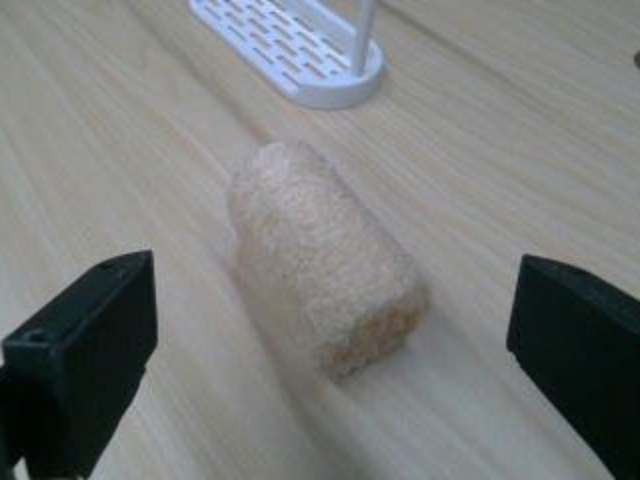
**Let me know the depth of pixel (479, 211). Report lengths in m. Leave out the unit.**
0.222

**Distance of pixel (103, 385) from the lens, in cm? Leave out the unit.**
6.7

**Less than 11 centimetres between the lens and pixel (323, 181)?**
No.

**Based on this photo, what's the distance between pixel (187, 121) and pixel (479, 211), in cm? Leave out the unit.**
16.4

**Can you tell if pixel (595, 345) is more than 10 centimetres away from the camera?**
No.

